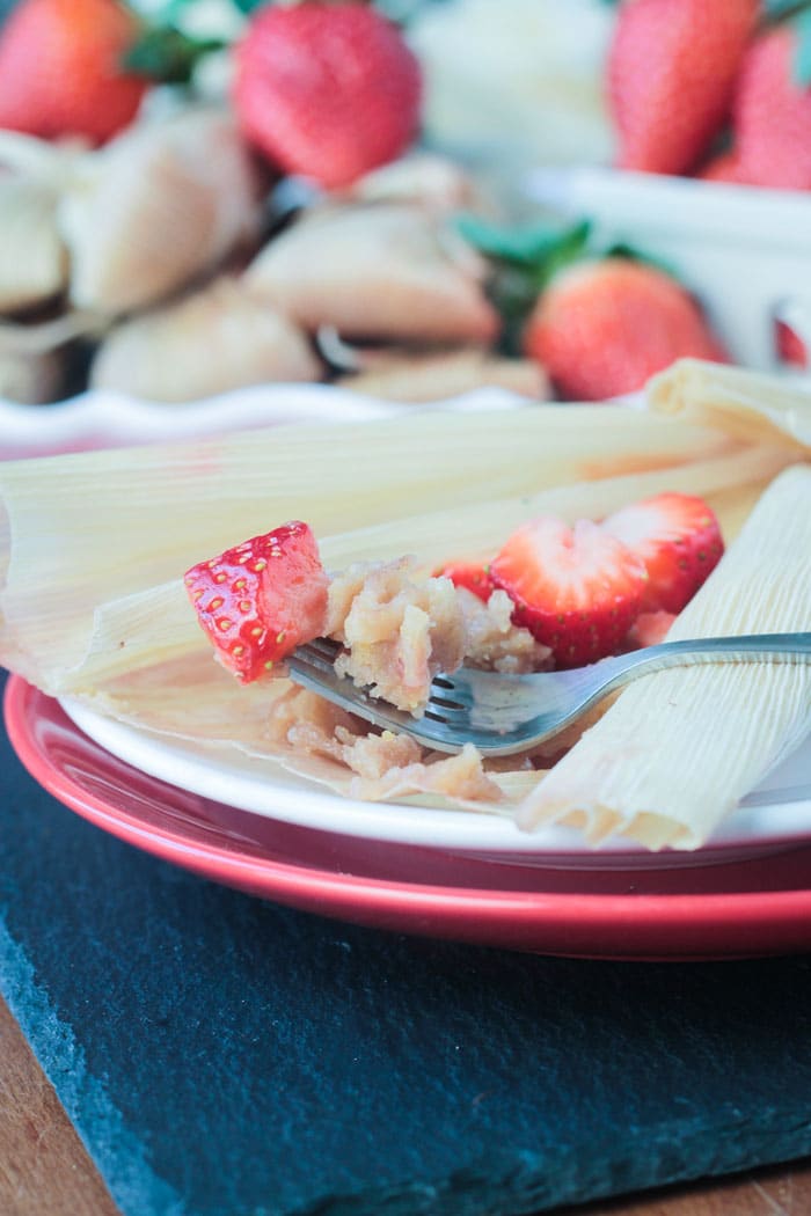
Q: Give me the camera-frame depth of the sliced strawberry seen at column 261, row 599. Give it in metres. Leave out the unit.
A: 0.317
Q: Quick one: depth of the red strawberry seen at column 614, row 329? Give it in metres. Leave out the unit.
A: 0.510
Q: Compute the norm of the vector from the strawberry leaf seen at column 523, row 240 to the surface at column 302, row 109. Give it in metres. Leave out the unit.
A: 0.076
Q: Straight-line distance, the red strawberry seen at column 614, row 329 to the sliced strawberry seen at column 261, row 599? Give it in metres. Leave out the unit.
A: 0.217
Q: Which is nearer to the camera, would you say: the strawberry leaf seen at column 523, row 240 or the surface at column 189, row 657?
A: surface at column 189, row 657
